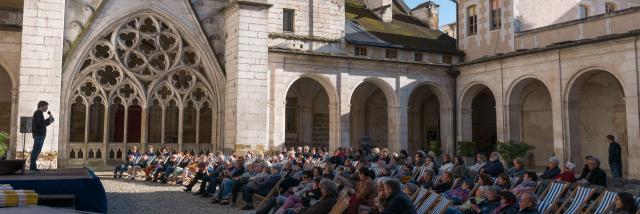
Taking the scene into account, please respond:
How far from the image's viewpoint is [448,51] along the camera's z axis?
22125mm

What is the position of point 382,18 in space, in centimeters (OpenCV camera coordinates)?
(295, -418, 2552)

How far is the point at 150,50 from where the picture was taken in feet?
60.0

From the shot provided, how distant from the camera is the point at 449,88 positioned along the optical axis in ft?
70.1

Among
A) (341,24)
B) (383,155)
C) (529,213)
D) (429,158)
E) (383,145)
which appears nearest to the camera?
(529,213)

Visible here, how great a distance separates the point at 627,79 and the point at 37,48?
16227 millimetres

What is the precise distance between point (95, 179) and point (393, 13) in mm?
21300

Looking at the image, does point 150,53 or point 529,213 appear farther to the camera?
point 150,53

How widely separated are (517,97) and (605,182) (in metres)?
10.1

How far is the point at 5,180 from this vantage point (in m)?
8.10

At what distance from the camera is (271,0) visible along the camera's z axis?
19.6 metres

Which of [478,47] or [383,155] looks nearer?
[383,155]

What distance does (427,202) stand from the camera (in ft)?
24.7

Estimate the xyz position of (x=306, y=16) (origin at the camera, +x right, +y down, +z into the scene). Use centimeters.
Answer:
(-50, -336, 2006)

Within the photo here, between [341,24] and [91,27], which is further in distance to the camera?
[341,24]

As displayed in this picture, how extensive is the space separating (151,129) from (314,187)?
12.4 m

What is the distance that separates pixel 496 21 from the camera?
21625mm

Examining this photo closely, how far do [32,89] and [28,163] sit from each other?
1.97 m

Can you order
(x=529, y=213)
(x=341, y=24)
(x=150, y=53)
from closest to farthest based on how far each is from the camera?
(x=529, y=213) < (x=150, y=53) < (x=341, y=24)

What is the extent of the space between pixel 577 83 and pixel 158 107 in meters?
14.1

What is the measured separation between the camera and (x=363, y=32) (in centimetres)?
2162

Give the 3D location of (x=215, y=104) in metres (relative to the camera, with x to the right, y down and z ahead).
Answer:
(-3.43, -0.08, 17.73)

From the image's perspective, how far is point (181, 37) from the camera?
17.5 m
